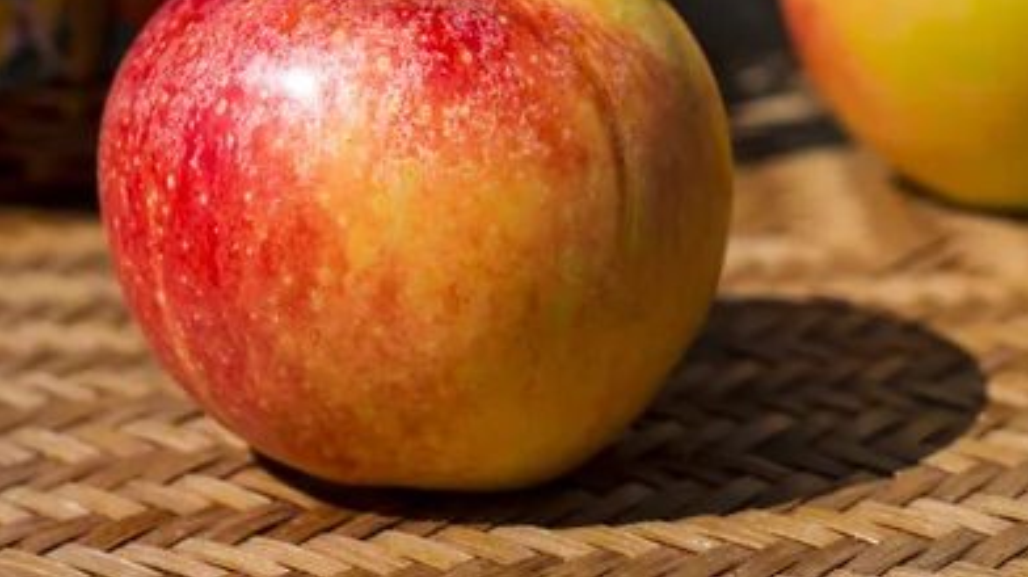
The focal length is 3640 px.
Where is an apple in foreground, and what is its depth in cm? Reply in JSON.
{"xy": [415, 198], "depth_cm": 47.2}
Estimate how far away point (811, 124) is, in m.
0.666
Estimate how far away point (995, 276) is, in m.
0.581
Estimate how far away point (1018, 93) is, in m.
0.592
